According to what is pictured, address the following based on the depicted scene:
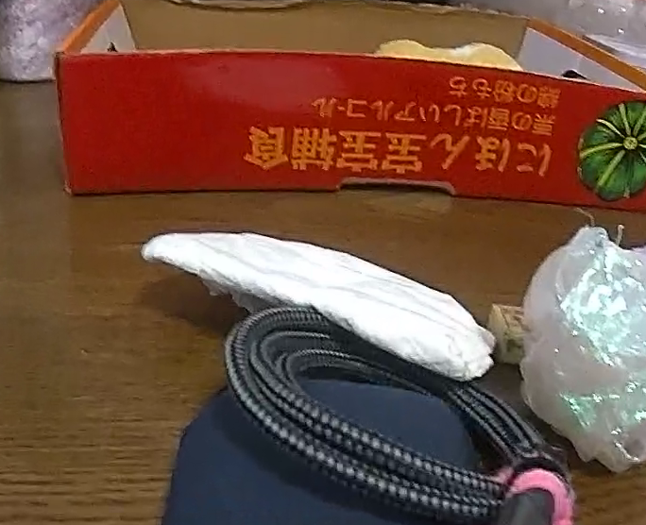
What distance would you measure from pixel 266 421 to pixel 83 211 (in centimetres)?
21.0

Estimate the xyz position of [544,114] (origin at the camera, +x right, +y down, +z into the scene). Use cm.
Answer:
(11.0, -7.7, 33.8)

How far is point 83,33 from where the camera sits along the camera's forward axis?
34.6 cm

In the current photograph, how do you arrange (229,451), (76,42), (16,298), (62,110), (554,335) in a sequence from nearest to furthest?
(229,451), (554,335), (16,298), (62,110), (76,42)

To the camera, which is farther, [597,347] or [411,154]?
[411,154]

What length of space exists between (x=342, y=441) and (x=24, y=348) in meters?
0.136

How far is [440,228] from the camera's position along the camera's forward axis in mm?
322

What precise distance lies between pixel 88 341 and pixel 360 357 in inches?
3.77

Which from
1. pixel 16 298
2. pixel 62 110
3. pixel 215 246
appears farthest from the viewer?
pixel 62 110

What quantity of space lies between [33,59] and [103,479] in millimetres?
451

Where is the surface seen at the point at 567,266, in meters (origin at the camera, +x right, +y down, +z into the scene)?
(0.065, -0.001, 0.180)

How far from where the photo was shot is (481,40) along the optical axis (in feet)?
1.770

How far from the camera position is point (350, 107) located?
323mm

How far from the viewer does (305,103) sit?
0.319 metres

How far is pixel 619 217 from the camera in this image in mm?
365

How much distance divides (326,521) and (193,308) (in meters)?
0.126

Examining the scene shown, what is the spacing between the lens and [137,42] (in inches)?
19.80

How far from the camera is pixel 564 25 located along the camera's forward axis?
1.971ft

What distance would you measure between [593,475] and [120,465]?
0.440ft

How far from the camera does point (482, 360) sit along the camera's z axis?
198 mm

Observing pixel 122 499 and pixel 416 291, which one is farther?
pixel 416 291

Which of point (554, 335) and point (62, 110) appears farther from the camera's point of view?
point (62, 110)

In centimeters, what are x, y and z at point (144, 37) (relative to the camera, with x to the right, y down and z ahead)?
(-12.9, -17.3, 50.2)
